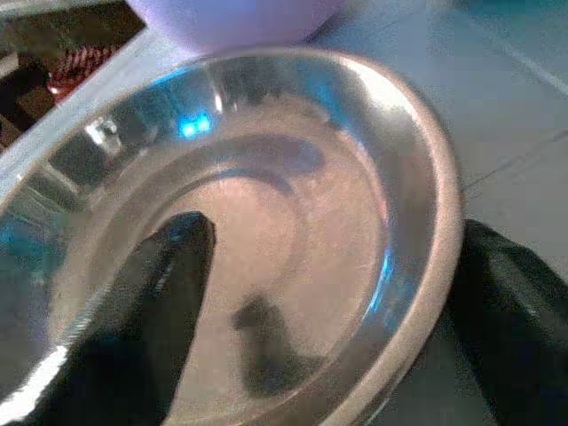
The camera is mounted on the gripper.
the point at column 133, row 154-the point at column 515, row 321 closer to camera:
the point at column 515, row 321
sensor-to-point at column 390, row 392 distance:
62mm
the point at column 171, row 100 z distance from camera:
161mm
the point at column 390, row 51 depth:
168mm
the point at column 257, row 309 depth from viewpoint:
111mm
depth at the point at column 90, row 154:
162mm
